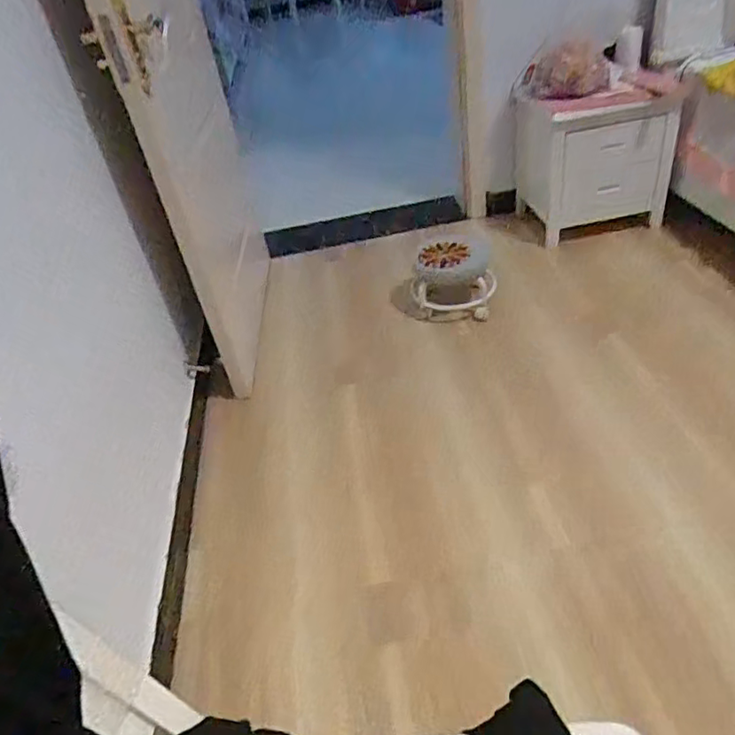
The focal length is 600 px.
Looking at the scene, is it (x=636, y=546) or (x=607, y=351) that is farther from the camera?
(x=607, y=351)

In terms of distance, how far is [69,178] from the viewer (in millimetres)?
1408

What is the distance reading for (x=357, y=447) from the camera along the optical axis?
157.6cm

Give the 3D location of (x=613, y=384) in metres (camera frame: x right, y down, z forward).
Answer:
(0.681, 0.047, 1.649)

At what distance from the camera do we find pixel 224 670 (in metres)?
1.161

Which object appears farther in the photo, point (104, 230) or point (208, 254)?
point (208, 254)

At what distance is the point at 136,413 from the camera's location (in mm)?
1704

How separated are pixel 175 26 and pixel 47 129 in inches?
14.60

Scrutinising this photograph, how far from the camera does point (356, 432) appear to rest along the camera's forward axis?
5.210 ft

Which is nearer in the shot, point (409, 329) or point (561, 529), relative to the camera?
point (561, 529)

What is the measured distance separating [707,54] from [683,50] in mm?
68

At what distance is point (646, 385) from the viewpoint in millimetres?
1567

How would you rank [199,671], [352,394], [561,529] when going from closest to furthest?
1. [199,671]
2. [561,529]
3. [352,394]

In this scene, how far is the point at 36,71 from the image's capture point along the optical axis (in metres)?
1.242

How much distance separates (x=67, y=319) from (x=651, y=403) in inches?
60.91

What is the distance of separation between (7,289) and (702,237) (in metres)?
1.834

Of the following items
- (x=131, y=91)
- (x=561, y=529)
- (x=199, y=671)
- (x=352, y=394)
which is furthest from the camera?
(x=352, y=394)

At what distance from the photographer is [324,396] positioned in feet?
5.429

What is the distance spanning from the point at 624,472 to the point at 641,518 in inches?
5.91

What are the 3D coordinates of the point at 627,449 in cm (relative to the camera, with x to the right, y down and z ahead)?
(66.3, 20.8, 152.4)

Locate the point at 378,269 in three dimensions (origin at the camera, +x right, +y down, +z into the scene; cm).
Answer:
(3.5, -32.0, 195.9)

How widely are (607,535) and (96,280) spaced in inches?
56.04

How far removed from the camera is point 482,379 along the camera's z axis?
1.827 m
